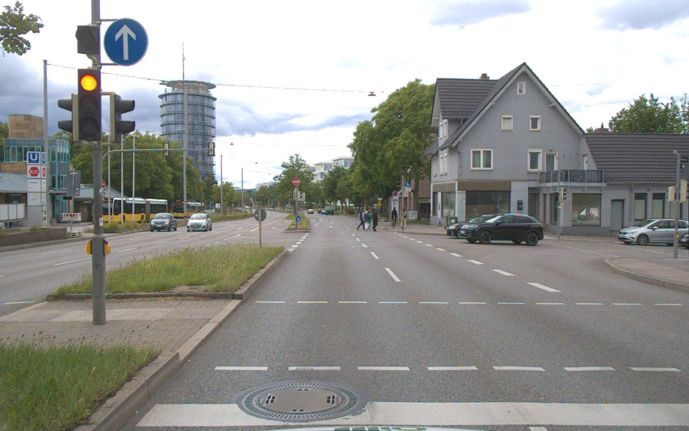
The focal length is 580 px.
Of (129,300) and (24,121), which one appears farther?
(24,121)

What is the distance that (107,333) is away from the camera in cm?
709

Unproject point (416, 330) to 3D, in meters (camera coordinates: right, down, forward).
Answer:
(0.86, 1.47, 7.54)

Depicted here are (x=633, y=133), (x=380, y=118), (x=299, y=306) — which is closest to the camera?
(x=299, y=306)

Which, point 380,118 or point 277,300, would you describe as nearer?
point 277,300

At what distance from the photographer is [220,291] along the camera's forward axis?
32.1 feet

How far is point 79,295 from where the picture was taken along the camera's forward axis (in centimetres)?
953

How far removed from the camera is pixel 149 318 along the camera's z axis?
8.05 meters

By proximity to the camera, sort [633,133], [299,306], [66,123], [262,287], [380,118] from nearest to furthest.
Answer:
[66,123] → [299,306] → [262,287] → [633,133] → [380,118]

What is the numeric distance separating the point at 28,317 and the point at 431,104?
55.3 m

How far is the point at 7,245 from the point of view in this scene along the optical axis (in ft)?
88.0

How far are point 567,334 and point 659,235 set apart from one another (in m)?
30.6

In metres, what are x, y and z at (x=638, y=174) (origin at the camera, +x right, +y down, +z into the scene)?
(20.13, -2.48, 40.44)

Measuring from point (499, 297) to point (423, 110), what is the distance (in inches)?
2005

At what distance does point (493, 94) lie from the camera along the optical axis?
4350 centimetres

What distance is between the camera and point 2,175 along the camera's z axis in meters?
56.1

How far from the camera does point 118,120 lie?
748 centimetres

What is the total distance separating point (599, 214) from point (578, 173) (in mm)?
3174

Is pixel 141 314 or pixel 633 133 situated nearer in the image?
pixel 141 314

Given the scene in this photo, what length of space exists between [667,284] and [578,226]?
1119 inches

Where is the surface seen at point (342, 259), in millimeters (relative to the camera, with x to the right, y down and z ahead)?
(-226, 1440, 18397)

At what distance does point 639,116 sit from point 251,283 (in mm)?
49294

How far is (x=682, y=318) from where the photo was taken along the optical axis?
8.74 meters
